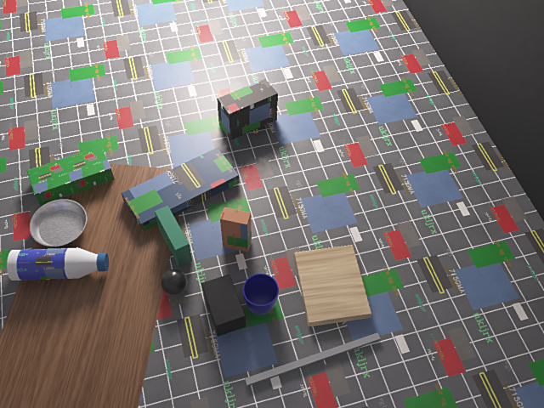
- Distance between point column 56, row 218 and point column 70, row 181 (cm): 7.1
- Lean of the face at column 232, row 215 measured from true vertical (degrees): 90
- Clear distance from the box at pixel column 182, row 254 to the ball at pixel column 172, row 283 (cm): 1.8
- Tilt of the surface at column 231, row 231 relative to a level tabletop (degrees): 90
